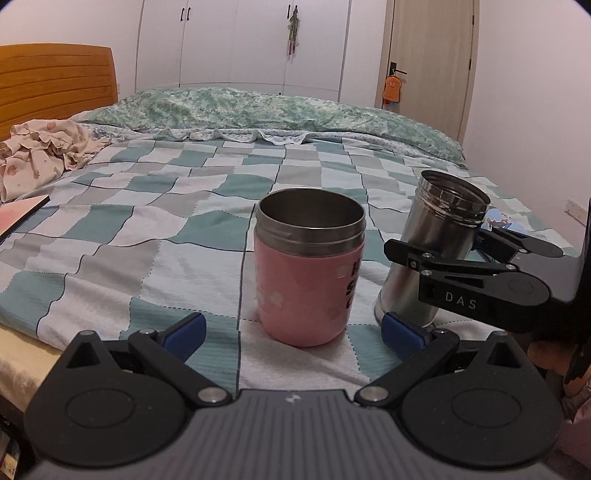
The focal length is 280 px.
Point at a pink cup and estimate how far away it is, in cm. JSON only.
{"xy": [308, 232], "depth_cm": 16.7}
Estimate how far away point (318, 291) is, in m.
0.185
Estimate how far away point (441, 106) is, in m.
1.951
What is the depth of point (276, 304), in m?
0.200
